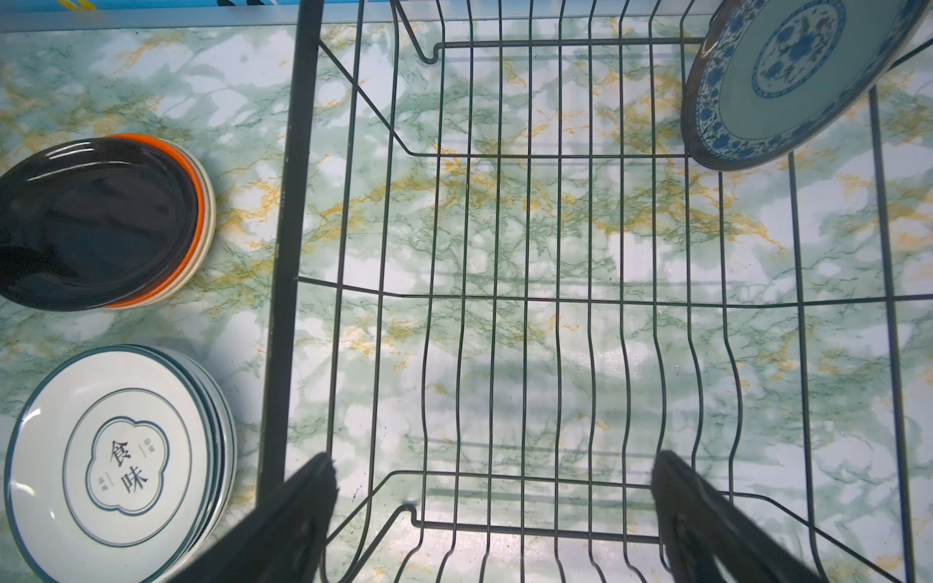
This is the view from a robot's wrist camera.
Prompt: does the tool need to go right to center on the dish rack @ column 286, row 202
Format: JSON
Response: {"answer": false}

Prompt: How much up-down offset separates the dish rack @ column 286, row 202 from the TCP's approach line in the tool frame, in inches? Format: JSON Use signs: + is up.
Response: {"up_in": 2.1}

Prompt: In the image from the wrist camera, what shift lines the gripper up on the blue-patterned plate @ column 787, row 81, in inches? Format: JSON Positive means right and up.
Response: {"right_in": 7.9, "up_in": 4.2}

